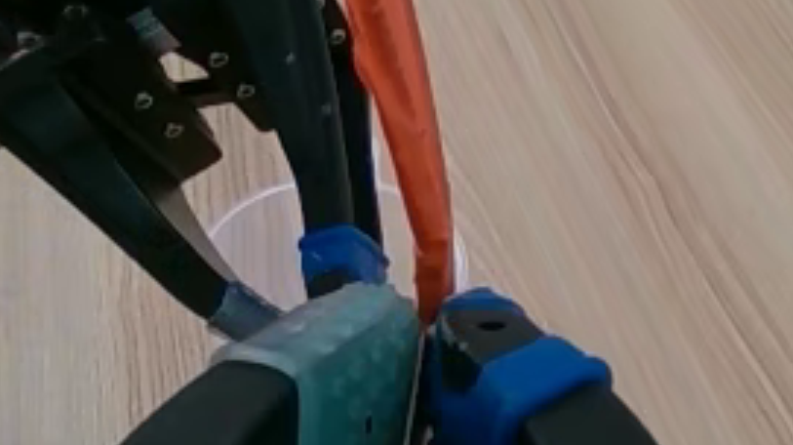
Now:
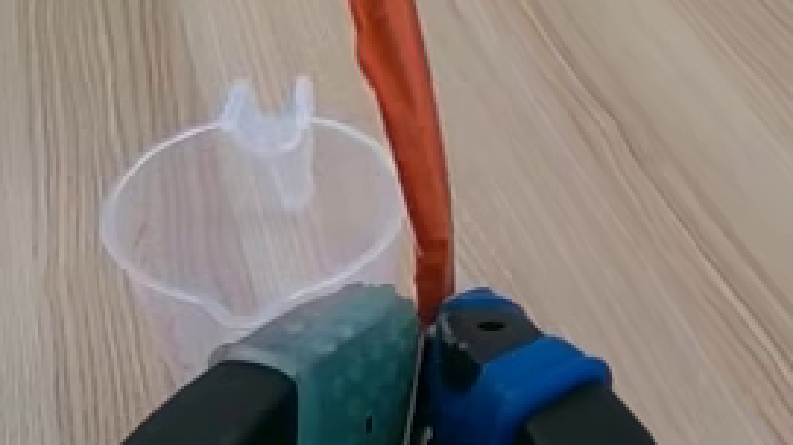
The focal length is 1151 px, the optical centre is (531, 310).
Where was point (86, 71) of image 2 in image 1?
hidden
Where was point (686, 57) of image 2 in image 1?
[723, 113]
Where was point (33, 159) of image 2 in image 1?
hidden
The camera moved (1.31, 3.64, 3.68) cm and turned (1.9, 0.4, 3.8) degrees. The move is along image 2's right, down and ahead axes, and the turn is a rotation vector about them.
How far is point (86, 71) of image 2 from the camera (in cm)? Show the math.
Same point in image 1: hidden, so can't triangulate
Depth by eye ≈ 55.5 cm
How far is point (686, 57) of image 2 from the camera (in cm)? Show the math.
Same point in image 1: (723, 113)
Lens distortion: small
Corrected for the turn = (723, 113) rotated by (-1.9, -0.4, -3.8) degrees = (702, 140)
Parallax in y = 140 - 57 = 83 px
Pixels from centre = 140 - 310 = -170 px
Depth = (focal length * move down - pixels from centre * move ahead) / parallax = (1151 * 3.64 - (-170) * 3.68) / 83 = (4189.64 - (-625.6)) / 83 = 4815.24 / 83 = 58.0 cm
